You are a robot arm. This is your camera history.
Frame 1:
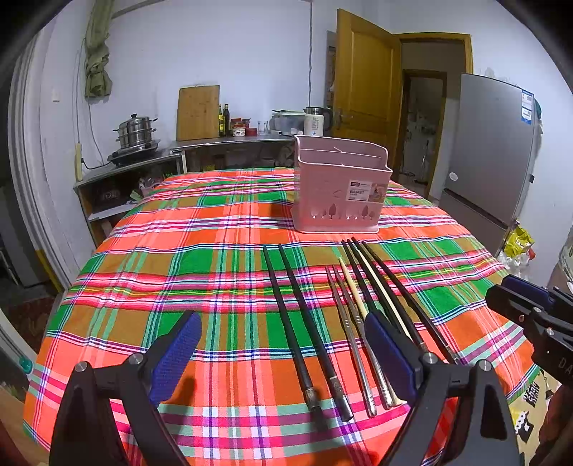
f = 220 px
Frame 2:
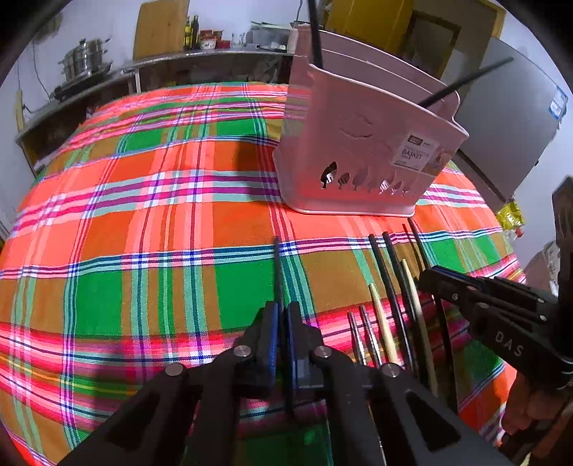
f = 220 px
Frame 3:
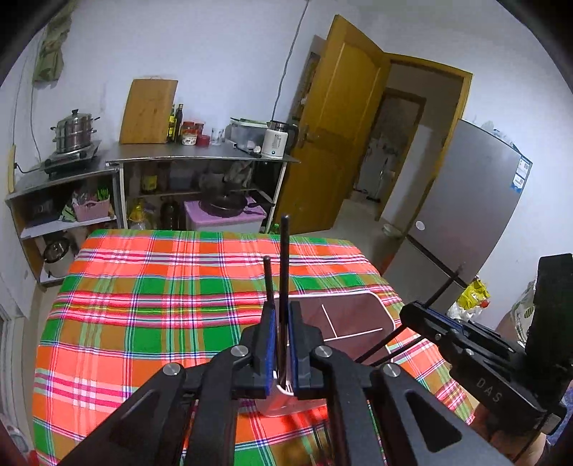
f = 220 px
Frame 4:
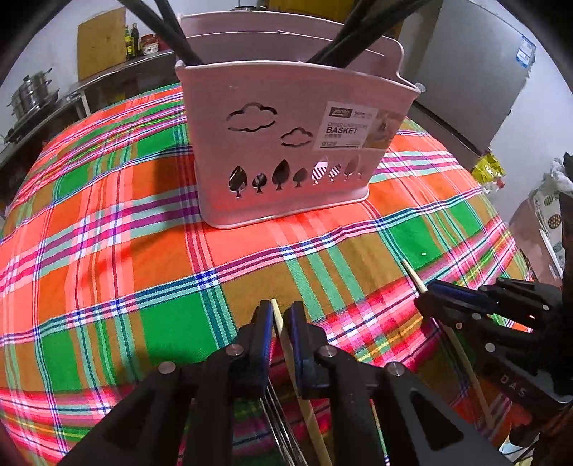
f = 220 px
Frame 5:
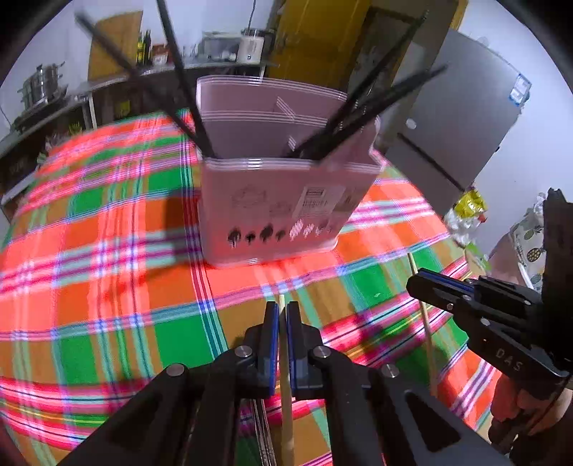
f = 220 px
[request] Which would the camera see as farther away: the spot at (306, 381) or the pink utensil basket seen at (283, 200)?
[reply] the pink utensil basket seen at (283, 200)
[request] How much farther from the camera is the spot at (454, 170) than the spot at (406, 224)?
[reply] 50.1 cm
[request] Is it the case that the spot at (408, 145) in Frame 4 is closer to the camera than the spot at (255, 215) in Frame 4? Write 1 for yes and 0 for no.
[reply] 0
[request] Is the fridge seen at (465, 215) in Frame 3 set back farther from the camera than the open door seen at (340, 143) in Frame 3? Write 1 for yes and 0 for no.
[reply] 0
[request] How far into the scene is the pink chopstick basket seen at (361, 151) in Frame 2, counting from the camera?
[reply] 13.5 cm
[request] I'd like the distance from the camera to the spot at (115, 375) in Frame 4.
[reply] 8.8 cm
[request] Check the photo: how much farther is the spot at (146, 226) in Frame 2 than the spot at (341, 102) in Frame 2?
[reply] 3.4 cm
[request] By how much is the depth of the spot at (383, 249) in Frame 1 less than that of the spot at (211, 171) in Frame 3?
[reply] 113.4 cm
